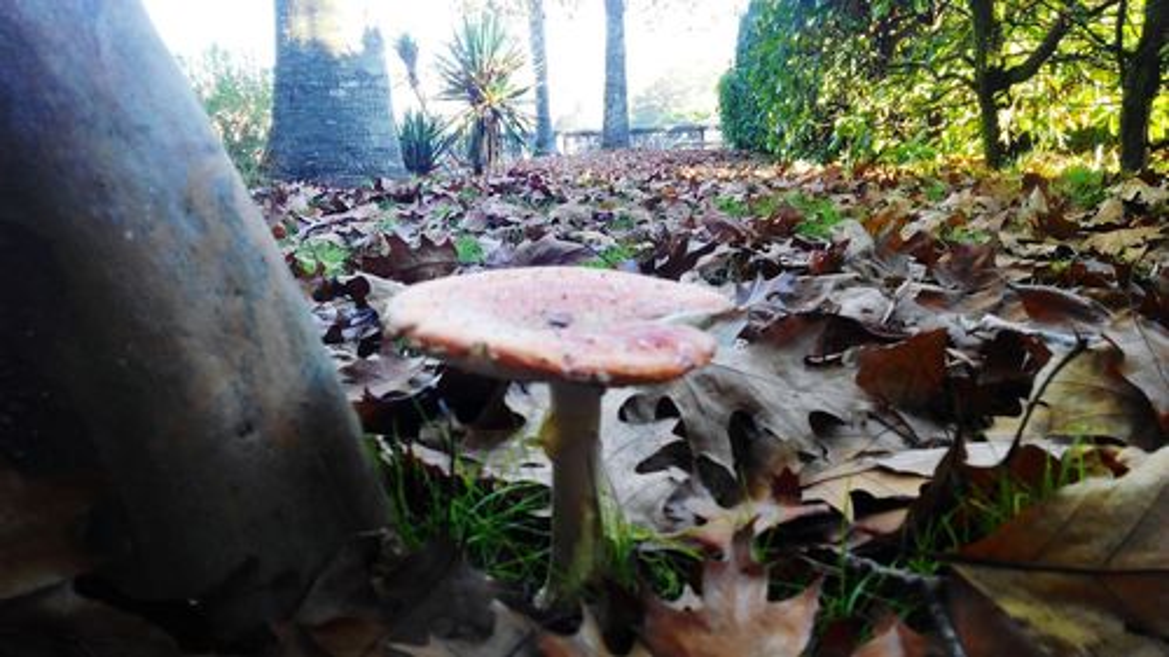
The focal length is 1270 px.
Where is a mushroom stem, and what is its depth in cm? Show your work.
Location: (573, 489)
Opposite edges: (569, 604), (578, 384)
Size in the image = √((578 − 569)² + (604 − 384)²) = 220 px
Real size ≈ 8.6 cm
Distance from the camera = focal length × real size / size in the image = 1270 × 8.6 / 220 = 49.6 cm
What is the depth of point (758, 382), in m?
0.639
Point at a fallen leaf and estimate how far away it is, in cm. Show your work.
Location: (732, 613)
Opposite edges: (644, 627), (817, 602)
Size in the image = √((817 − 644)² + (627 − 602)²) = 175 px
Real size ≈ 6.4 cm
Distance from the camera = focal length × real size / size in the image = 1270 × 6.4 / 175 = 46.4 cm
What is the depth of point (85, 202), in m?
0.452
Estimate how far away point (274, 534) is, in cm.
49.1
